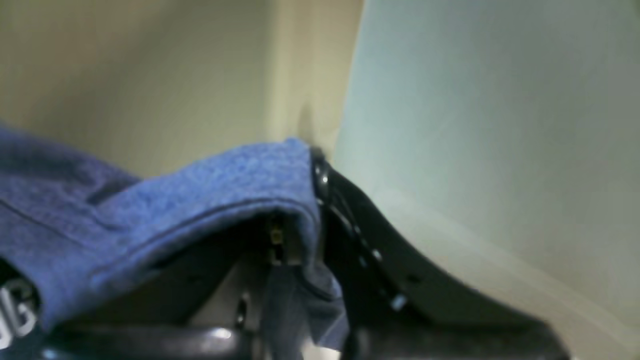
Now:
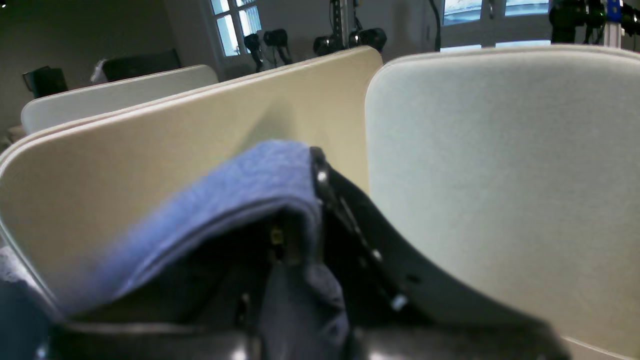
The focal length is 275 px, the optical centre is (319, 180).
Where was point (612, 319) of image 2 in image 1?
[536, 227]
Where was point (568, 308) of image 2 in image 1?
[502, 216]
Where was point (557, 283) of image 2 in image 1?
[502, 191]
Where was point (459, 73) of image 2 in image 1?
out of view
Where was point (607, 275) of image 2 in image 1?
[549, 185]
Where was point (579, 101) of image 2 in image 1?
out of view
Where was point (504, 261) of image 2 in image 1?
[461, 167]
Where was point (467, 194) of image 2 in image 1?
[451, 91]
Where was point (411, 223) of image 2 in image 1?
[381, 121]
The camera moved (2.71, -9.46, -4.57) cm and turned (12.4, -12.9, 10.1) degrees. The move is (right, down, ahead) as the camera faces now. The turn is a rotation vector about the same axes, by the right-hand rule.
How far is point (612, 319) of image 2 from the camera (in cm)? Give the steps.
In image 1: (536, 227)
Lens distortion: too large to triangulate
Estimated depth ≈ 32.5 cm
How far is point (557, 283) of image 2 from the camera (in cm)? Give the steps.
In image 1: (502, 191)
Lens distortion: small
With the camera's turn undone = (502, 191) rotated by (-12.4, 12.9, -10.1) degrees = (620, 214)
Disparity in y = 214 - 283 = -69 px
Pixels from centre = 214 - 180 = 34 px
Depth = (focal length · move down - pixels from centre · move ahead) / disparity = (275 · (-9.46) - 34 · (-4.57)) / (-69) = (-2601.5 - (-155.38)) / (-69) = -2446.12 / (-69) = 35.5 cm
